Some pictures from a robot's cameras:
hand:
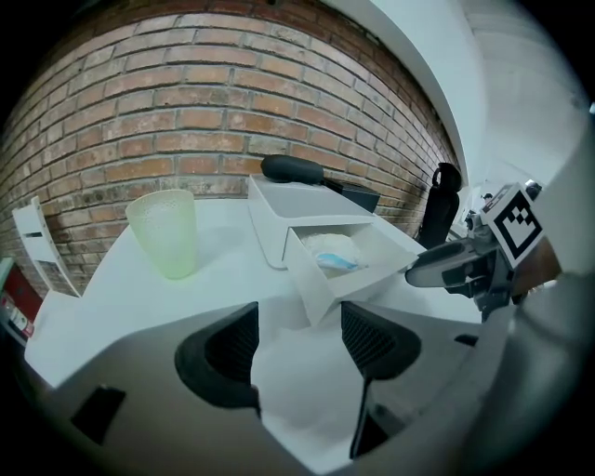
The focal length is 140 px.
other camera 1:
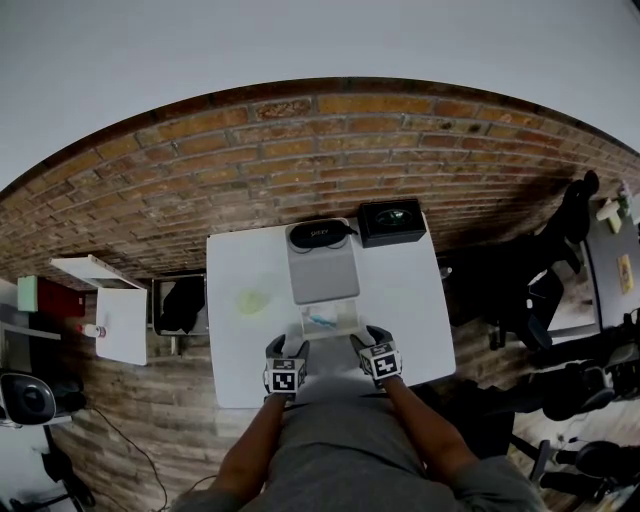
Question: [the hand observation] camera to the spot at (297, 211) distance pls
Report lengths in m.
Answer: ~0.183 metres

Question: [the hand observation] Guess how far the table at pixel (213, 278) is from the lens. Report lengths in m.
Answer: ~0.159 metres

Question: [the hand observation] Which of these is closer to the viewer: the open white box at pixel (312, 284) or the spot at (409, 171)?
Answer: the open white box at pixel (312, 284)

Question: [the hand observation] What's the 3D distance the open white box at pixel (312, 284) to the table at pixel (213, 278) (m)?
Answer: ~0.135 metres

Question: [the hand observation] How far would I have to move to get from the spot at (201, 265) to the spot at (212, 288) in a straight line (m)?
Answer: ~0.046 metres

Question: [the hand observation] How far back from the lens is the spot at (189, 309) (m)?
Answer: ~0.117 metres

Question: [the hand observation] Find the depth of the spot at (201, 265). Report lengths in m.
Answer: ~0.170 metres

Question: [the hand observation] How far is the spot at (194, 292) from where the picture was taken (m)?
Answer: ~0.136 metres

